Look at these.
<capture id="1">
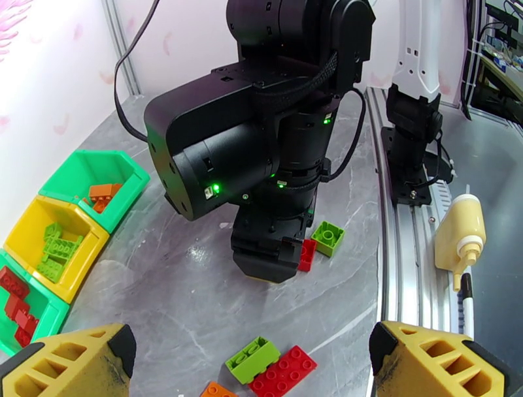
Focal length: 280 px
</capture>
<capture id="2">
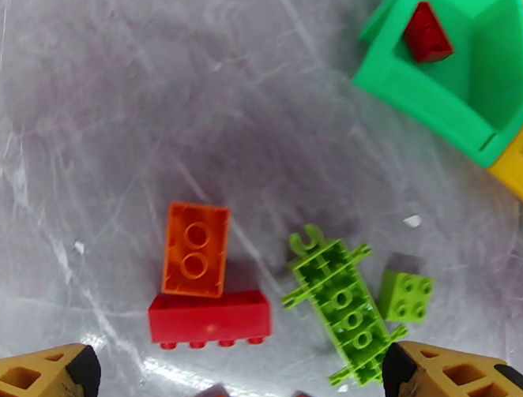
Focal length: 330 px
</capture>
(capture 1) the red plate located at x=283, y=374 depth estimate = 22.3 cm.
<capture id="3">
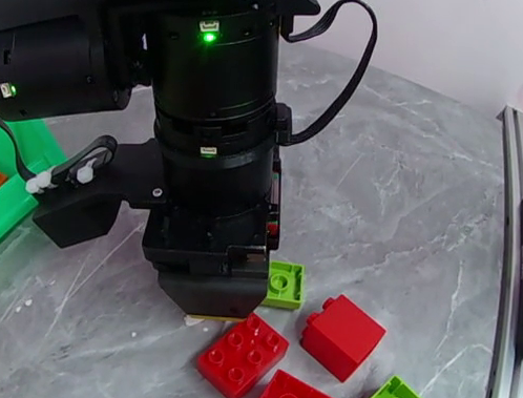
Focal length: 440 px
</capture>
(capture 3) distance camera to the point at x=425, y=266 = 33.4 cm.
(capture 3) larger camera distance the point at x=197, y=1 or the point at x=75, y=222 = The point at x=75, y=222.
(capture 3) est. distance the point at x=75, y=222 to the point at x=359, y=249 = 21.3 cm.
